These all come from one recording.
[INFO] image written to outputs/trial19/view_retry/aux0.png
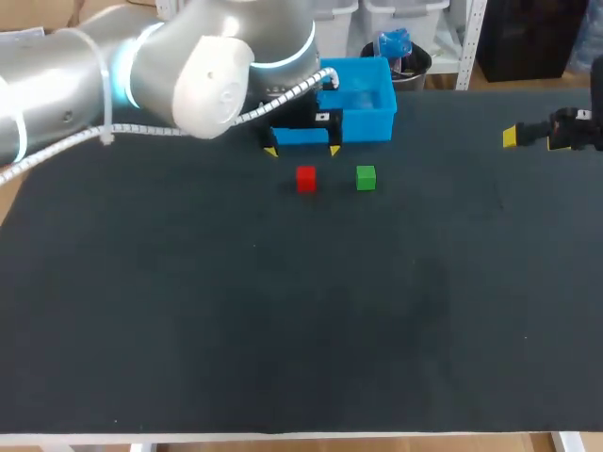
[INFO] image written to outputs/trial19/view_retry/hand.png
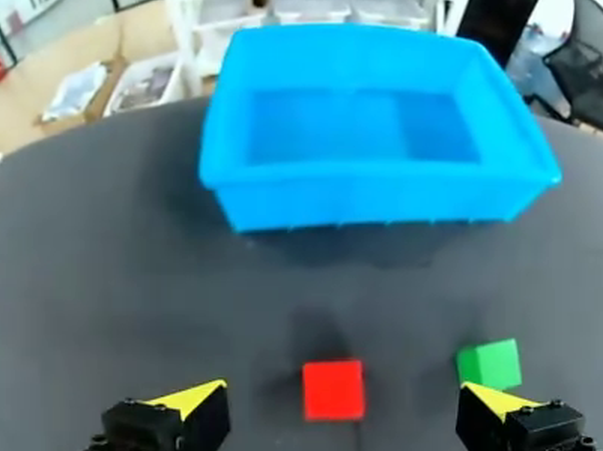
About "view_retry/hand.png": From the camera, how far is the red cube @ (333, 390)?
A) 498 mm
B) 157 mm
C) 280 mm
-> B
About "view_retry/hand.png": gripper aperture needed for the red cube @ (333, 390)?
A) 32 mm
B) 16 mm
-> A
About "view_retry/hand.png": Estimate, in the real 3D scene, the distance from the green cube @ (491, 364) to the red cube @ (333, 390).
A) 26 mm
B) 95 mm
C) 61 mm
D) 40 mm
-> B
